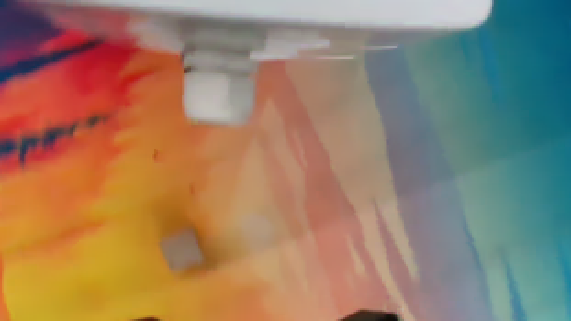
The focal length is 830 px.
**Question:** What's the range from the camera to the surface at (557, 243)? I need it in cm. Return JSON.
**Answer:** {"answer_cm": 49.8}

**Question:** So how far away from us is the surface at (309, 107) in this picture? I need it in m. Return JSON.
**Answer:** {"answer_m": 0.475}

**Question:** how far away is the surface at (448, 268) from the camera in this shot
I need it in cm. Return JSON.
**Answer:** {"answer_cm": 49.2}

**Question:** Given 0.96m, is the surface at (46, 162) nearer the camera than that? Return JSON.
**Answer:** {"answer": true}

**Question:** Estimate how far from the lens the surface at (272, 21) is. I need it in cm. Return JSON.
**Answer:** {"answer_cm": 27.4}

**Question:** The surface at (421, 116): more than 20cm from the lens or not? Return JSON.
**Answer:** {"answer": true}

